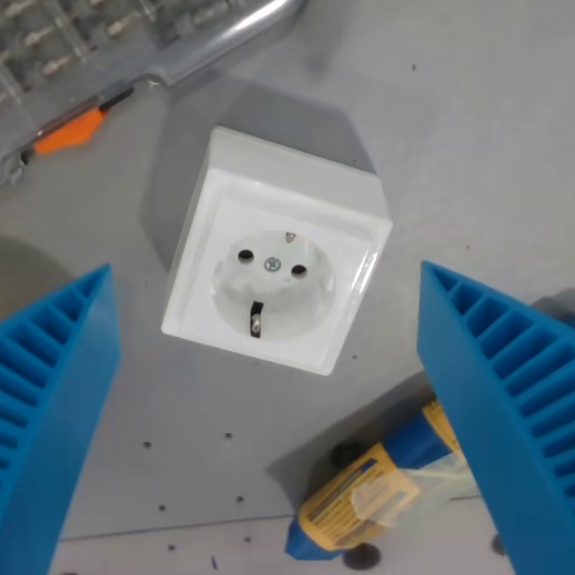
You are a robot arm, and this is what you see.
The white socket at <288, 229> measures 6cm across.
